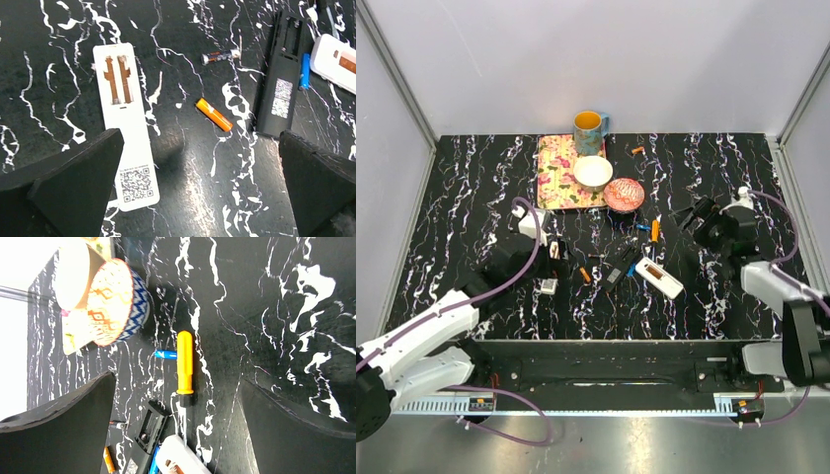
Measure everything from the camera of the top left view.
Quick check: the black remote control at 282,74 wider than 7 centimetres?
No
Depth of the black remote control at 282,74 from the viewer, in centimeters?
29.9
